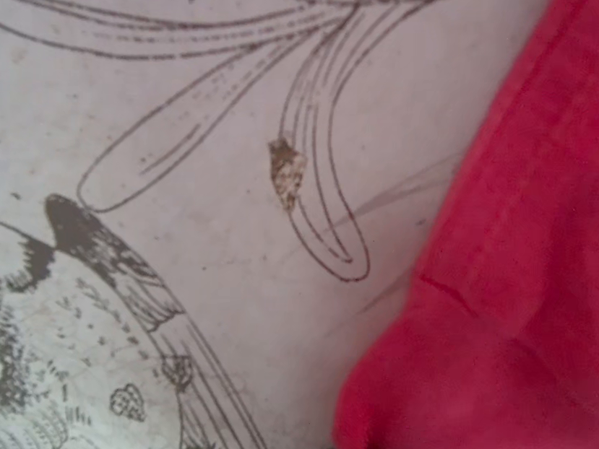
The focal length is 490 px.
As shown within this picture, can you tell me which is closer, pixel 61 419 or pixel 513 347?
pixel 513 347

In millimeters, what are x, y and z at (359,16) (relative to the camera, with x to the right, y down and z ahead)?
(10, -30, 74)

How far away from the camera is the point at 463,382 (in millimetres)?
85

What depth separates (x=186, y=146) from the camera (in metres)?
0.085

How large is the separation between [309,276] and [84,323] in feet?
0.144

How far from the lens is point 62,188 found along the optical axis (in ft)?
0.300

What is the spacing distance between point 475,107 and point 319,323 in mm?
45

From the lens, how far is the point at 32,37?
0.085 m

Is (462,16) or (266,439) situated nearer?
(462,16)

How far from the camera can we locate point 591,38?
67mm

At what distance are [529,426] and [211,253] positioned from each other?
2.52 inches

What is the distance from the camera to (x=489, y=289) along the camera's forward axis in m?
0.080

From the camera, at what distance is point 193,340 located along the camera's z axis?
3.76 inches

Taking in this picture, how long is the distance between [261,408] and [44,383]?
43mm

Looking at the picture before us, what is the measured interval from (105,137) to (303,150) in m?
0.034

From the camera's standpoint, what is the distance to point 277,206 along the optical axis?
85 mm

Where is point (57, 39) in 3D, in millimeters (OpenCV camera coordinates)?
(-39, -28, 84)

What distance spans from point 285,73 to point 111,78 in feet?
0.095

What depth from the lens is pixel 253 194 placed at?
0.280ft

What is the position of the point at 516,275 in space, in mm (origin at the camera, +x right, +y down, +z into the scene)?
(37, 8, 79)

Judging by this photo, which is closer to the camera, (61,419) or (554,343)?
(554,343)
